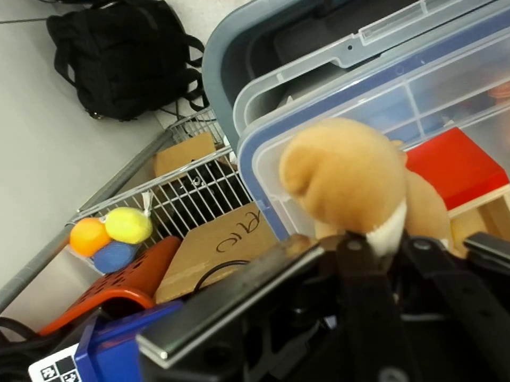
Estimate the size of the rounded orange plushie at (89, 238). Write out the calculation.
Real size ≈ 6.4 cm
Opposite edges: (77, 222), (98, 250)
Size in pixels = √((98 - 77)² + (250 - 222)²) = 35 px
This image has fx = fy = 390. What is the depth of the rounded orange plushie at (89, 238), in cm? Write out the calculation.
Distance = focal length × real size / size in pixels = 390 × 6.4 / 35 = 71.3 cm
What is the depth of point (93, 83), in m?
0.960
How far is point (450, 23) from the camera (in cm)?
29.1
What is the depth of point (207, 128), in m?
1.376
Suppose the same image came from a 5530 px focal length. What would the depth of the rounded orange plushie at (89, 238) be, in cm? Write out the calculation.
Distance = focal length × real size / size in pixels = 5530 × 6.4 / 35 = 1011.2 cm
